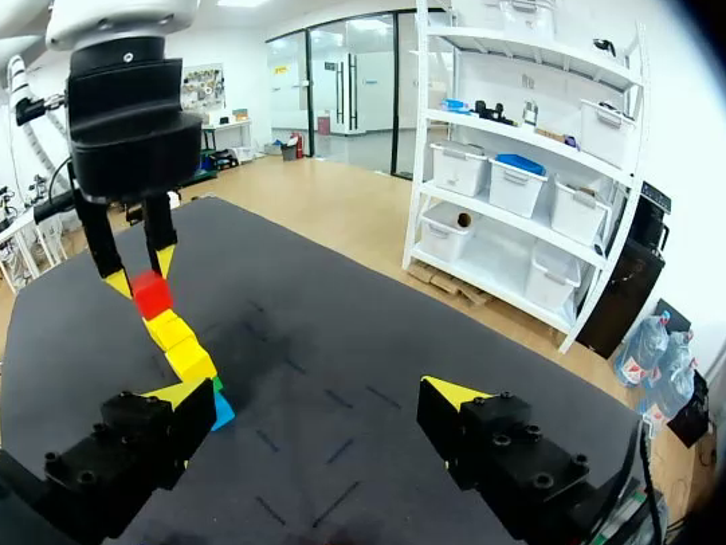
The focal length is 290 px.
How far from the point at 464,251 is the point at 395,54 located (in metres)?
2.548

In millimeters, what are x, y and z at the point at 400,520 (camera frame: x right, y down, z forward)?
(41, 208, 171)

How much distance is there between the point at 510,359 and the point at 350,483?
0.825 ft

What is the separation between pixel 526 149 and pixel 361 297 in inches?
62.14

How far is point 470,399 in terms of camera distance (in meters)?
0.083

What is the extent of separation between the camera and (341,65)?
10.219 feet

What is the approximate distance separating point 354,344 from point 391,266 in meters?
1.530

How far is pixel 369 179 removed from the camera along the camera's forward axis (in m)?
3.373

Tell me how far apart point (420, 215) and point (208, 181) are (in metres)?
3.016

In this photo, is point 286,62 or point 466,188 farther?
point 286,62

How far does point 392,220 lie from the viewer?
2.409 meters

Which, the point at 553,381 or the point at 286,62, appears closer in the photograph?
the point at 553,381

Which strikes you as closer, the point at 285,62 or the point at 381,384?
the point at 381,384

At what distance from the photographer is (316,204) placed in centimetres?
264.2

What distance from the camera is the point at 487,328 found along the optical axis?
0.372 meters

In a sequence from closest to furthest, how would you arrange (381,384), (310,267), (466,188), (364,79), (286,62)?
(381,384) → (310,267) → (466,188) → (364,79) → (286,62)

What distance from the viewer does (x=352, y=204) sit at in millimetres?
2674

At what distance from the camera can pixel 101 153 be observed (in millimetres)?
68

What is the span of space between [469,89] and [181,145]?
1.885 metres

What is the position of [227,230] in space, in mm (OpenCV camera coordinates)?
(-291, -95, 562)

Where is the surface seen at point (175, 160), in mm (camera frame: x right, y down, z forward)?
(-77, -49, 94)

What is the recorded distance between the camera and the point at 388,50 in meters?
2.616

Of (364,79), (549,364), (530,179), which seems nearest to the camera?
(549,364)
